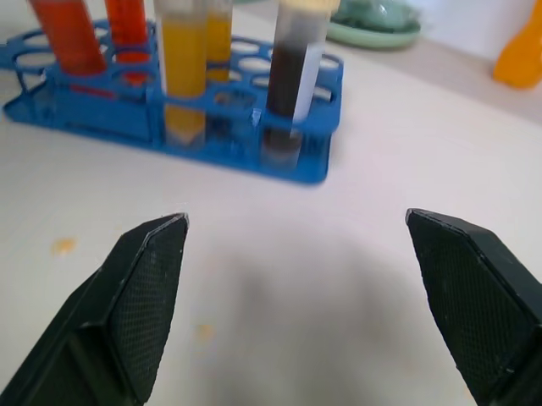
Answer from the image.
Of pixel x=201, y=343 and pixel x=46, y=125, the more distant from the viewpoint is pixel x=46, y=125.
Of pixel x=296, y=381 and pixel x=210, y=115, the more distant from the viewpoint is pixel x=210, y=115.
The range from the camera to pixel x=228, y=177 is 23 cm.
